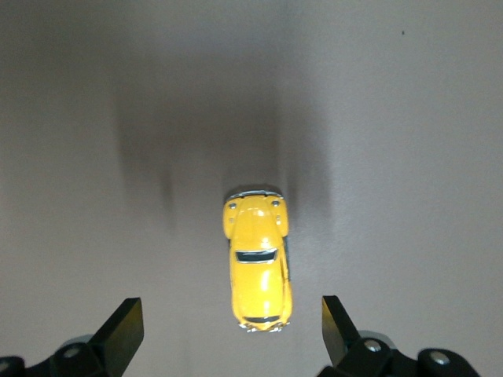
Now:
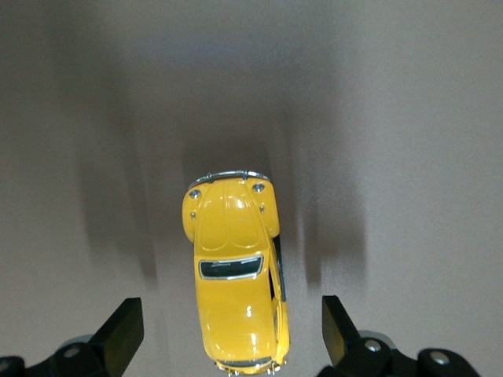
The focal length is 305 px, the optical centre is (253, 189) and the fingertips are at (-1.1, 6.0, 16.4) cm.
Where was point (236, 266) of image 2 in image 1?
[259, 255]
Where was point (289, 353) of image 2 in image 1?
[291, 316]
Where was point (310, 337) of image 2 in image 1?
[307, 308]
